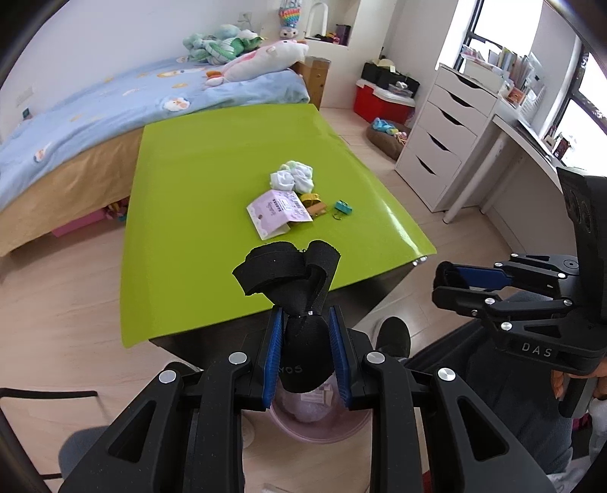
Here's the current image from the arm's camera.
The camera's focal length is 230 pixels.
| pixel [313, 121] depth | 21 inches |
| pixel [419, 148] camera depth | 39 inches |
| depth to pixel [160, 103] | 18 inches |
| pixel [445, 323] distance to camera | 28 inches |
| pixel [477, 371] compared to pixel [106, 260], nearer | pixel [477, 371] |
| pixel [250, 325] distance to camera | 11 inches |
